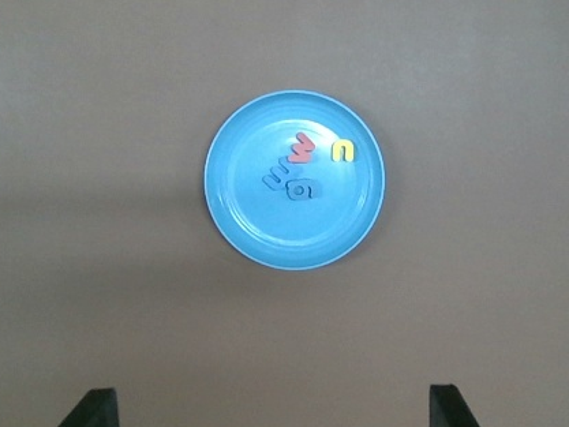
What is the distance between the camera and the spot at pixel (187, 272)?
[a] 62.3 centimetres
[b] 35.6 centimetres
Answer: [a] 62.3 centimetres
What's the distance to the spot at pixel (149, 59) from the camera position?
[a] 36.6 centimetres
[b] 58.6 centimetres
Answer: [b] 58.6 centimetres
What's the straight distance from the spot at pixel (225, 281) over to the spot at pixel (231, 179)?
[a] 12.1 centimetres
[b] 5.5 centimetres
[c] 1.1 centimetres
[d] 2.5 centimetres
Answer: [a] 12.1 centimetres
